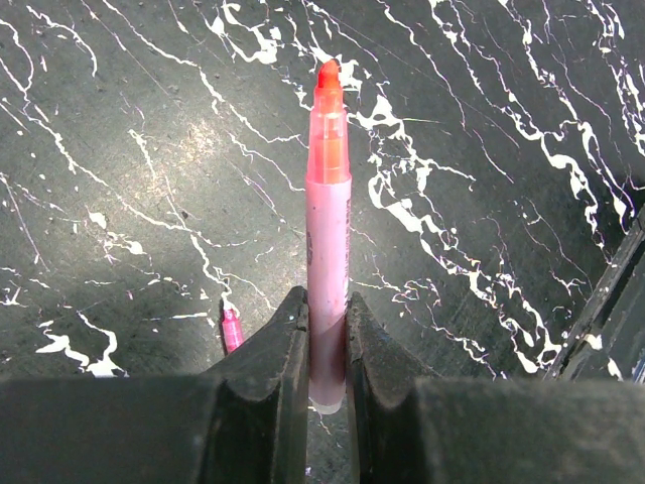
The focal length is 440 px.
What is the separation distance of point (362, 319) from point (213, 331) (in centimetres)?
14.7

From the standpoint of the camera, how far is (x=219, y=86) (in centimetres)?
24.5

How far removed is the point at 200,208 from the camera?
23.7 centimetres

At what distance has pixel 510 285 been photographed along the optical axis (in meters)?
0.33

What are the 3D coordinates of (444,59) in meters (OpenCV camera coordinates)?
(0.089, -0.131, 0.312)

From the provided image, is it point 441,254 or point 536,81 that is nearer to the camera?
point 441,254

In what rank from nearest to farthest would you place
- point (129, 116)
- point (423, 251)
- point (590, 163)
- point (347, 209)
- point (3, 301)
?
point (347, 209) < point (3, 301) < point (129, 116) < point (423, 251) < point (590, 163)

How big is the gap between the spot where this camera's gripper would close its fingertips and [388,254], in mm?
142

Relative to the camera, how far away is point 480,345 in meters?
0.31

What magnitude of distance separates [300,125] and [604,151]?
11.49 inches

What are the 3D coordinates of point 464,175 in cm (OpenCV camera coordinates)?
(10.3, -4.8, 31.4)

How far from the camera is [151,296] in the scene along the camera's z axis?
0.23 meters

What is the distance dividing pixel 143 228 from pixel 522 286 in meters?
0.27

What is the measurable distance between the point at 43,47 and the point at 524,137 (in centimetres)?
32.2

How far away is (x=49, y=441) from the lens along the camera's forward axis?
1.24 inches

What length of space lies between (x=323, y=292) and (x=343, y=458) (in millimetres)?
196

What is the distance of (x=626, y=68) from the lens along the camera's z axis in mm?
403

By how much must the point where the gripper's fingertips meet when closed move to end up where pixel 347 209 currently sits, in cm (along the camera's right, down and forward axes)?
(0.4, -2.7, -4.6)

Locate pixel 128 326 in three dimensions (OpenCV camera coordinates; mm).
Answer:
(-97, 42, 220)

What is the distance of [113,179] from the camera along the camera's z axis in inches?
8.69

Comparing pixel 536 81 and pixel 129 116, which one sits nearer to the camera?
pixel 129 116

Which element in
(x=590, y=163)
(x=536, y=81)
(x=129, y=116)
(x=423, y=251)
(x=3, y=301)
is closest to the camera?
(x=3, y=301)

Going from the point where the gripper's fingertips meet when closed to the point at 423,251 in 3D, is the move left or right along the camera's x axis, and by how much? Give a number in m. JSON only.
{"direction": "right", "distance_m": 0.067}

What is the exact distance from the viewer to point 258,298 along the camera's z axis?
0.25 m

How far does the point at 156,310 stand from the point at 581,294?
33.4 centimetres

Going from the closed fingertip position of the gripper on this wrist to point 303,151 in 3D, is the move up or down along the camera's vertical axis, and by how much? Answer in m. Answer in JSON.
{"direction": "up", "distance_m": 0.073}

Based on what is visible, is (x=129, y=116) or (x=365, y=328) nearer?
(x=365, y=328)
